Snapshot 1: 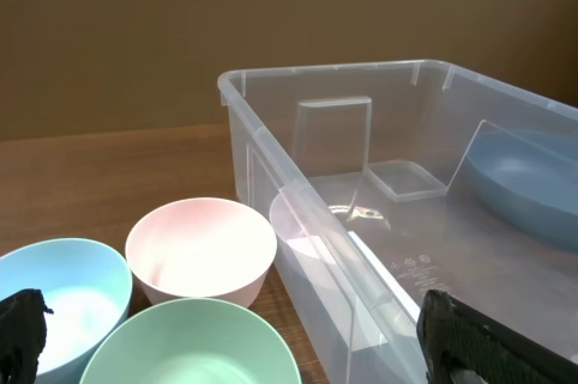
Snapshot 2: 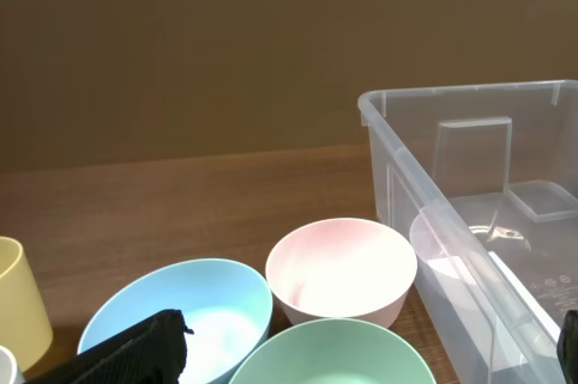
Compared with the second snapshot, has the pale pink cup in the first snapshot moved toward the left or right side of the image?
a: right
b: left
b

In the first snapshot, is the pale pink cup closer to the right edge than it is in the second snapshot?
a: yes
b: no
b

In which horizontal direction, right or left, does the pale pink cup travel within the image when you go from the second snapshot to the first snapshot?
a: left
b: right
a

